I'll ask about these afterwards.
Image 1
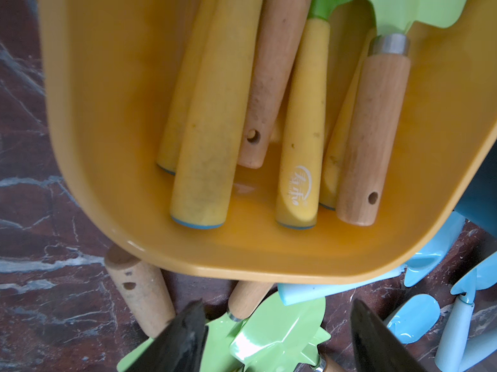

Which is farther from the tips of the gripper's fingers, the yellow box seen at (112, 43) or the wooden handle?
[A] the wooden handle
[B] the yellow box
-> [B] the yellow box
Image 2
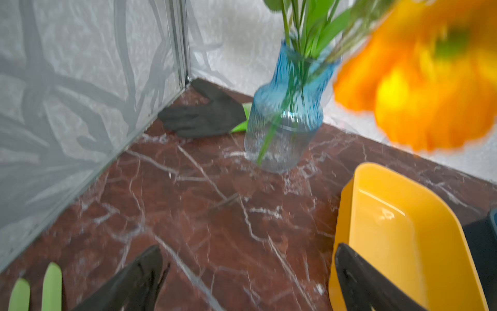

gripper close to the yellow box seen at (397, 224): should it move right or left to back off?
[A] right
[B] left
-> [B] left
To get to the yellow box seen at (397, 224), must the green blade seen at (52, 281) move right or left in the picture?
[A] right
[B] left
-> [A] right
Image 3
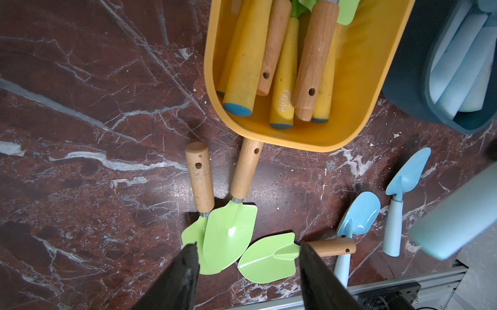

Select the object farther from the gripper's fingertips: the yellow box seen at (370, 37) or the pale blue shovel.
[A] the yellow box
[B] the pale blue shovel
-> [B] the pale blue shovel
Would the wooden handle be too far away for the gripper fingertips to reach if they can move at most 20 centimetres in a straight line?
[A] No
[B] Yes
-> [A] No
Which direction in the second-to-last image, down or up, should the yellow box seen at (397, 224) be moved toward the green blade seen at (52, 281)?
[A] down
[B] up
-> [A] down
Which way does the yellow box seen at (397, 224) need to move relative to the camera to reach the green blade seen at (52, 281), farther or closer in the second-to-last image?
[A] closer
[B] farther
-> [A] closer
